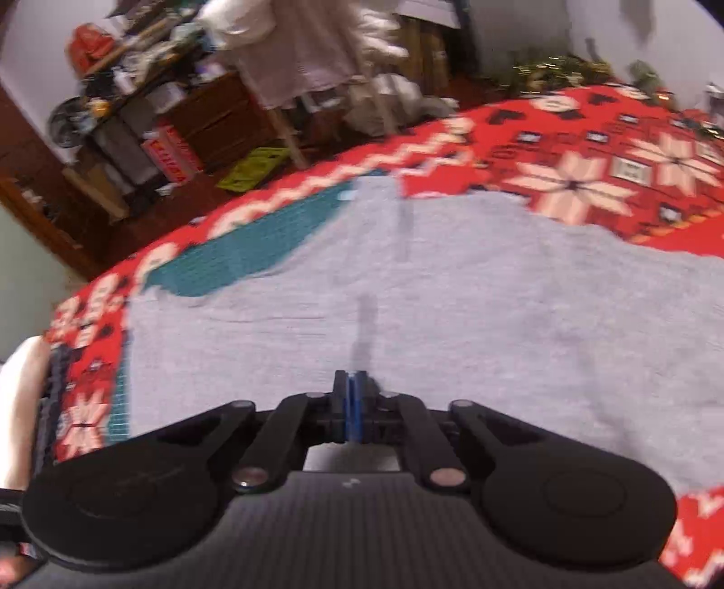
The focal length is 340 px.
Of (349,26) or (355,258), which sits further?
(349,26)

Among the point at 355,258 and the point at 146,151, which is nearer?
the point at 355,258

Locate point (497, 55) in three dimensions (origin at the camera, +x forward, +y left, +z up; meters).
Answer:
(1.127, -0.673, 1.094)

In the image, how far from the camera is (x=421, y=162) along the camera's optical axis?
27.7cm

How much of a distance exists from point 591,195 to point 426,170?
14.0cm

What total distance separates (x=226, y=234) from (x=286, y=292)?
0.477 feet

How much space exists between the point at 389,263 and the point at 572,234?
12.2 centimetres

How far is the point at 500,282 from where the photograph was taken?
0.174 meters

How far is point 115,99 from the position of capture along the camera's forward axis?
1.316m

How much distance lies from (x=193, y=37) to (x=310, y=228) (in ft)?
5.347

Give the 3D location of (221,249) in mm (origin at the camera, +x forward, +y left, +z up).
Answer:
(316, 127, 47)

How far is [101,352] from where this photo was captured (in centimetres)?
31.4

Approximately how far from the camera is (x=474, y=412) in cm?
7.9

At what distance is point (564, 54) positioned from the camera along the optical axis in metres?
1.047

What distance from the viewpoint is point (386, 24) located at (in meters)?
0.678

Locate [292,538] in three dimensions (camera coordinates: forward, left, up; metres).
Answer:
(0.041, 0.009, -0.036)

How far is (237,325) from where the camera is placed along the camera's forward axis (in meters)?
0.226

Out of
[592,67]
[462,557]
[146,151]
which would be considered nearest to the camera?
[462,557]

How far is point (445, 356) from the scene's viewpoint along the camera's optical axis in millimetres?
165

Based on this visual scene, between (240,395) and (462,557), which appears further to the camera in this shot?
(240,395)

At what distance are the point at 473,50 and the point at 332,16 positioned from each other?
872mm

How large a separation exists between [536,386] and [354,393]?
93 mm

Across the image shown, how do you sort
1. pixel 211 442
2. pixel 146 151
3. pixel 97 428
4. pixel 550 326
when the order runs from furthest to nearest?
pixel 146 151
pixel 97 428
pixel 550 326
pixel 211 442
